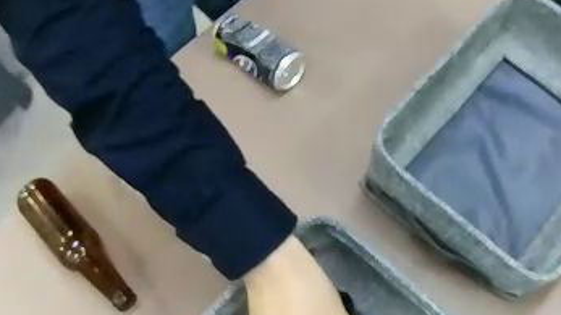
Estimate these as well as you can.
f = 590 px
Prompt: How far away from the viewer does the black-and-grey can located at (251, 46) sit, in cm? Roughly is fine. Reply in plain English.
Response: From the viewpoint of this photo, the black-and-grey can located at (251, 46) is 67 cm away.

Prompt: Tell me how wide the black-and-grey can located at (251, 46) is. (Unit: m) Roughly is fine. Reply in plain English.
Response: Edge to edge, the black-and-grey can located at (251, 46) spans 0.05 m.

